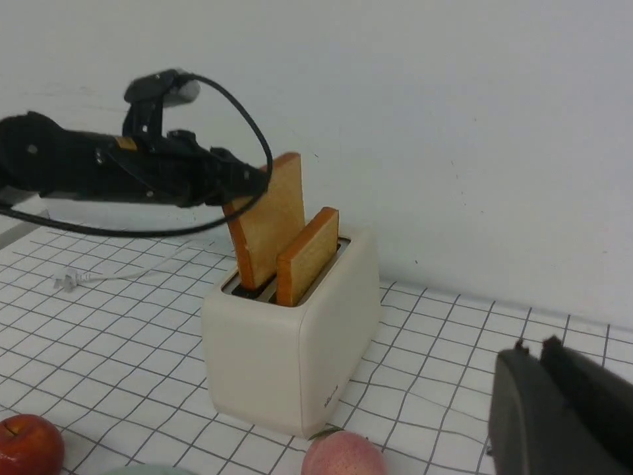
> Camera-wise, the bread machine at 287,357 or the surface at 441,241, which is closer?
the bread machine at 287,357
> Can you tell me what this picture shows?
It shows a white toaster holding two slices of bread on a tiled surface, with a black gripper reaching in at the upper left and some round reddish items near the bottom.
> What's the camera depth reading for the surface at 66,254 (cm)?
107.4 cm
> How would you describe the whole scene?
A pale toaster with two slices of bread sticking out of it stands on a white tiled surface with dark grid lines, in front of a plain white wall. A black gripper with a cable reaches in from the left beside the bread, and another dark shape is at the lower right. Two reddish, round, fruit-like objects and part of a pale rounded item sit along the bottom edge.
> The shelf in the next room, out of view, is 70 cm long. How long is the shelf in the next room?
70 cm long.
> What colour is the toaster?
The toaster is white or cream.
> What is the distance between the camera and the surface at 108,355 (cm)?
80.3 cm
